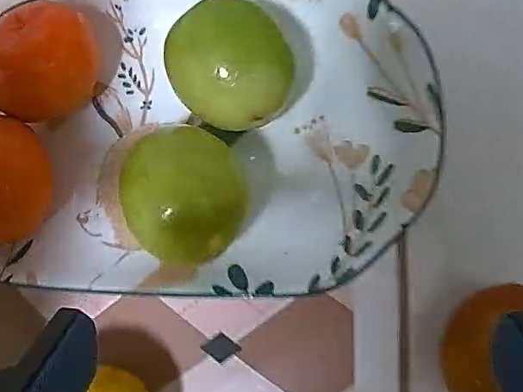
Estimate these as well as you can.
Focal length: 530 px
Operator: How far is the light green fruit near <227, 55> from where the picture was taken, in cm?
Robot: I'd say 21 centimeters.
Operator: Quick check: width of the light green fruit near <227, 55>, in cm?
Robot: It measures about 6 centimeters.
